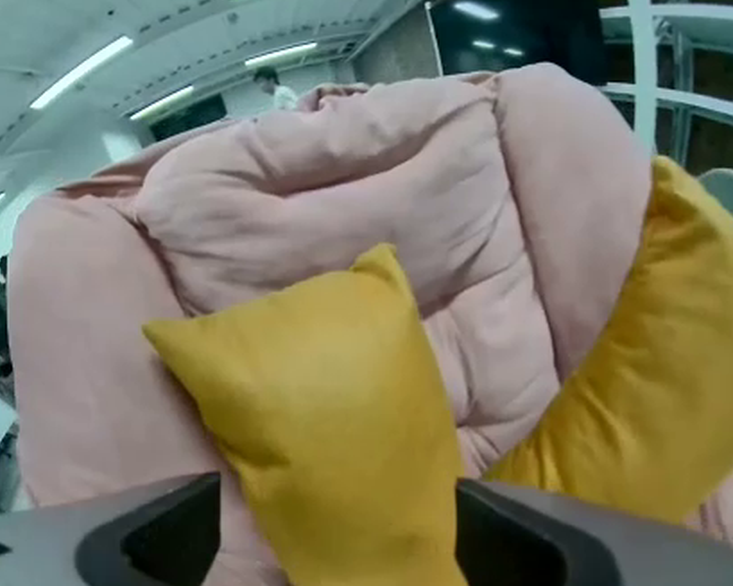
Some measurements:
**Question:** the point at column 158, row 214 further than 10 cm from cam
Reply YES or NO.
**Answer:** YES

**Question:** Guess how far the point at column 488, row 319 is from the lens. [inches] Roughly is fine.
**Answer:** 11 in

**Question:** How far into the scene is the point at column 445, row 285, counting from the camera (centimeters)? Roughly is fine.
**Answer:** 26 cm

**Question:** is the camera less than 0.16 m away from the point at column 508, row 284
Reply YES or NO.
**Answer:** NO

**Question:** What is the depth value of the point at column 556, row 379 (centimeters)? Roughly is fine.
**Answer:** 26 cm

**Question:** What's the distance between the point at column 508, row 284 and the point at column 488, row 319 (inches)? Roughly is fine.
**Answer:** 2 in

